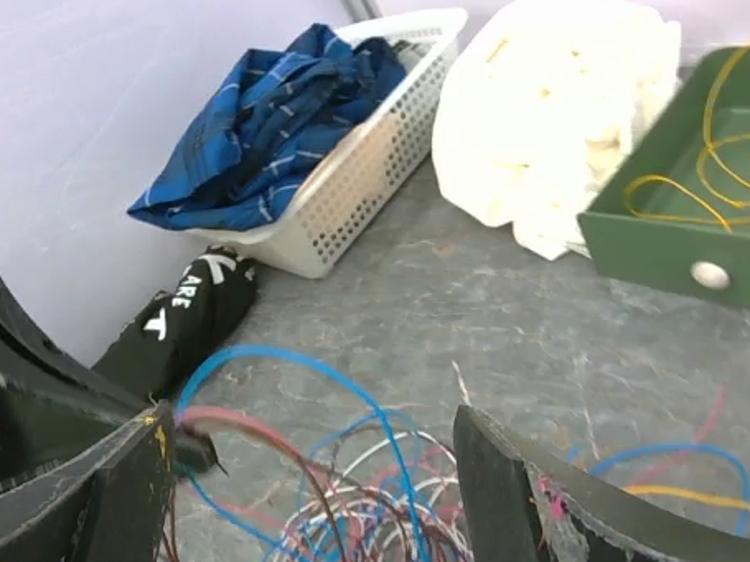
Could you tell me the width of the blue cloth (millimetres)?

about 113mm

